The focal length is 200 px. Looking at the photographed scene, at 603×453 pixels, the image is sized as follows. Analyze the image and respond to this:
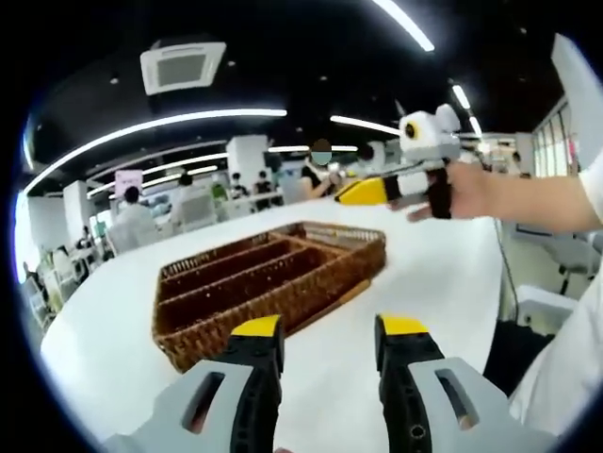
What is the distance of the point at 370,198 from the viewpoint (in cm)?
19.8

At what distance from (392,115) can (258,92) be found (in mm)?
2934

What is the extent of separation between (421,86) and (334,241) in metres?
3.915

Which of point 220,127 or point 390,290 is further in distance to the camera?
point 220,127

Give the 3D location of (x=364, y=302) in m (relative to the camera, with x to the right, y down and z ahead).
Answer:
(0.054, 0.086, 0.231)

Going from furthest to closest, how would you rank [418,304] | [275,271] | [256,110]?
1. [256,110]
2. [275,271]
3. [418,304]

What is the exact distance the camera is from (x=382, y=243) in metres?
0.300

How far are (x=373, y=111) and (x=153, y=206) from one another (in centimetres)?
491.6

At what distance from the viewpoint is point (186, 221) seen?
1.682m

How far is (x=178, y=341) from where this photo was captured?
0.120 meters

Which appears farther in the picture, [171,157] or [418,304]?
[171,157]

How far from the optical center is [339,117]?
12.459 ft

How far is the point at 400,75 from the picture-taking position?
233.2 cm

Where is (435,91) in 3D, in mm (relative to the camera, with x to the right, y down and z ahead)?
(2221, -2726, 2630)

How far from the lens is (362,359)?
14.8cm

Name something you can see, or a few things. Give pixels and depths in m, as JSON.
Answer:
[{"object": "white table", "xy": [424, 274], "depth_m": 0.266}, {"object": "brown wicker cutlery tray", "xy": [203, 331], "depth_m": 0.137}]

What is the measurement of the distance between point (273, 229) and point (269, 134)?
4.384 metres

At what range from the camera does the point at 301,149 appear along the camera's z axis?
4.391m
